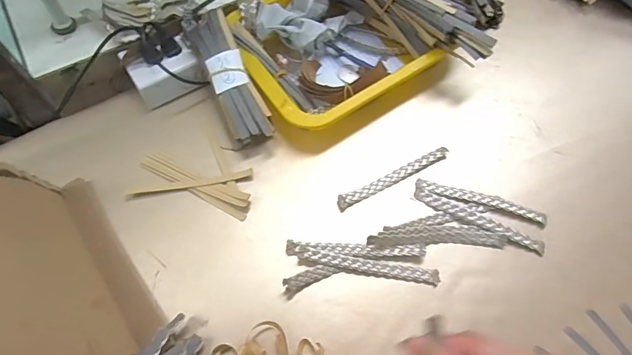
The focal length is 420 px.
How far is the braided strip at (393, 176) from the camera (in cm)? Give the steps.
Endpoints: (337, 205), (446, 148)
Real size ≈ 13.3 cm
Apparent size = √((446 − 337)² + (205 − 148)²) = 123 px
Distance = focal length × real size ÷ apparent size = 420 × 13.3 ÷ 123 = 45.4 cm
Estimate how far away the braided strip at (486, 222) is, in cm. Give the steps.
Endpoints: (414, 193), (544, 250)
Real size ≈ 14.4 cm
Apparent size = √((544 − 414)² + (250 − 193)²) = 142 px
Distance = focal length × real size ÷ apparent size = 420 × 14.4 ÷ 142 = 42.6 cm
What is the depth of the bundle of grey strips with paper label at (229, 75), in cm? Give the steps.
Endpoints: (202, 14), (258, 136)
Real size ≈ 14.9 cm
Apparent size = √((258 − 202)² + (136 − 14)²) = 134 px
Distance = focal length × real size ÷ apparent size = 420 × 14.9 ÷ 134 = 46.7 cm
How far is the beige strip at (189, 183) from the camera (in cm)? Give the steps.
Endpoints: (126, 195), (252, 172)
Real size ≈ 13.7 cm
Apparent size = √((252 − 126)² + (195 − 172)²) = 128 px
Distance = focal length × real size ÷ apparent size = 420 × 13.7 ÷ 128 = 45.0 cm
